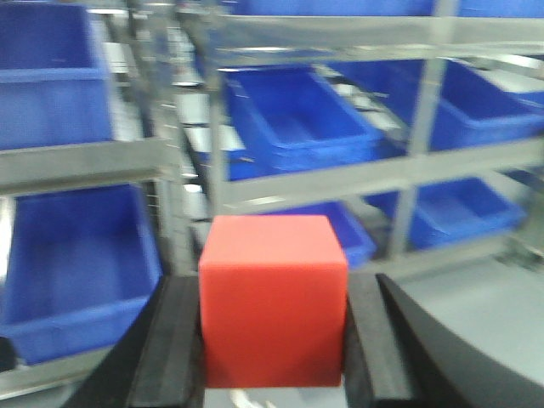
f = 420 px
Is the width of the red block @ (274,269) over 2cm?
A) No B) Yes
B) Yes

If the robot picked up the blue block @ (358,246), would it need to carry it left or right to reach the blue bin @ (83,269)?
A) left B) right
A) left

With respect to the camera, is the red block @ (274,269) moved farther or closer when it's brought to the blue block @ (358,246)?
A) closer B) farther
B) farther

does moving the red block @ (274,269) to the blue bin @ (83,269) mean bringing it closer to the camera or farther from the camera?
A) closer B) farther
B) farther

Which side is the red block @ (274,269) on compared to the blue bin @ (83,269) in the image, right or left?
A) right B) left
A) right

